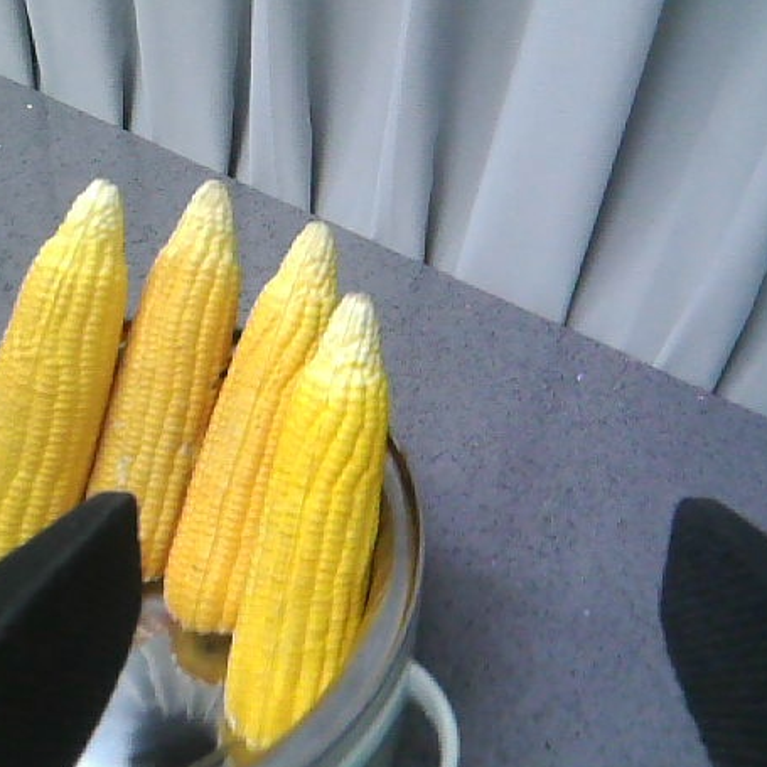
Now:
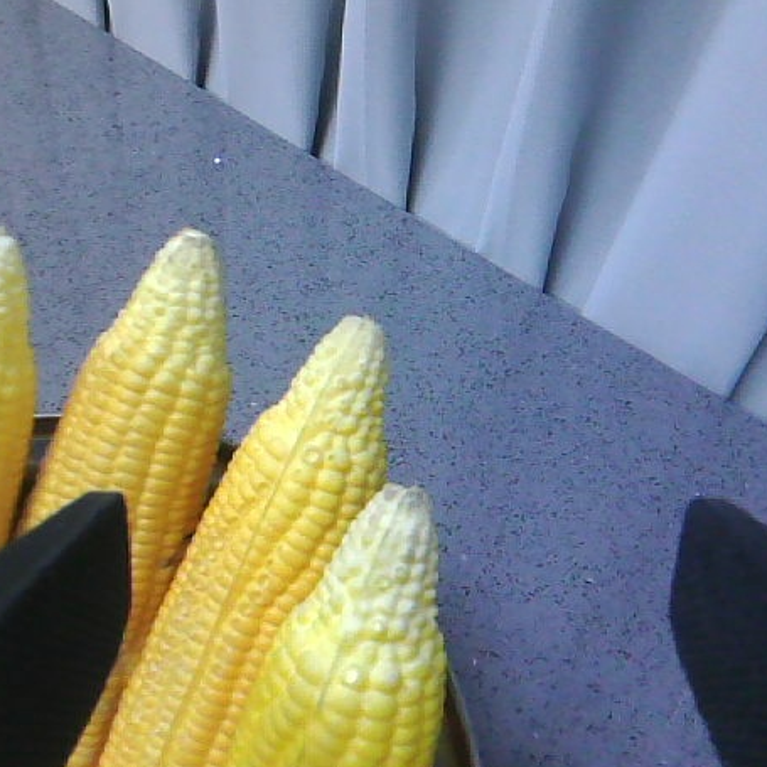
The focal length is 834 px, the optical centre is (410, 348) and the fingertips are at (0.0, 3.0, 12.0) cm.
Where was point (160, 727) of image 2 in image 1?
[226, 468]
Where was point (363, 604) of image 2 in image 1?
[343, 349]
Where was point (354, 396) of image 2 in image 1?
[319, 266]
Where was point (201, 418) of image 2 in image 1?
[228, 292]
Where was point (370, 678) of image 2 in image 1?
[351, 385]
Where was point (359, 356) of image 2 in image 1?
[320, 242]
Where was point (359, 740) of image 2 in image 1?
[349, 416]
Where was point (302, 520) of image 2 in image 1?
[298, 335]
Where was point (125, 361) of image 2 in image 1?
[182, 258]
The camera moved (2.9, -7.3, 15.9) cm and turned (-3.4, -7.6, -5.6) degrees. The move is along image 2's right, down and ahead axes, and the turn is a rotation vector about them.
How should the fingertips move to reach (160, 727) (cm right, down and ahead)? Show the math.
Same point in image 1: (226, 468)
Lens distortion: small
With the camera's turn undone = (226, 468) rotated by (3.4, 7.6, 5.6) degrees = (332, 403)
Disparity in y = 403 - 727 = -324 px
Pixels from centre = 403 - 348 = 55 px
Depth = (focal length * move down - pixels from centre * move ahead) / disparity = (834 * (-7.3) - 55 * 15.9) / (-324) = (-6088.2 - 874.5) / (-324) = -6962.7 / (-324) = 21.5 cm
Right of the camera = (x - centre x) * depth / focal length = (160 - 410) * 21.5 / 834 = -6.4 cm
Down from the camera = (y - centre y) * depth / focal length = (727 - 348) * 21.5 / 834 = 9.8 cm
From the fingertips = (right, down, depth) - fingertips = (-6.4, 9.8, 21.5) - (0.0, 3.0, 12.0) = (-6.4, 6.8, 9.5) cm
If I closed now, would that point be between the fingertips? no
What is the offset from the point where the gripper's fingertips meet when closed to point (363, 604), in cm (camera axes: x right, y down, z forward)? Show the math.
Same point in image 1: (343, 349)
Lens distortion: small
With the camera's turn undone = (343, 349) rotated by (3.4, 7.6, 5.6) degrees = (456, 298)
Disparity in y = 298 - 604 = -306 px
Pixels from centre = 298 - 348 = -50 px
Depth = (focal length * move down - pixels from centre * move ahead) / disparity = (834 * (-7.3) - (-50) * 15.9) / (-306) = (-6088.2 - (-795)) / (-306) = -5293.2 / (-306) = 17.3 cm
Right of the camera = (x - centre x) * depth / focal length = (363 - 410) * 17.3 / 834 = -1.0 cm
Down from the camera = (y - centre y) * depth / focal length = (604 - 348) * 17.3 / 834 = 5.3 cm
From the fingertips = (right, down, depth) - fingertips = (-1.0, 5.3, 17.3) - (0.0, 3.0, 12.0) = (-1.0, 2.3, 5.3) cm
If I closed now, would that point be between the fingertips? no
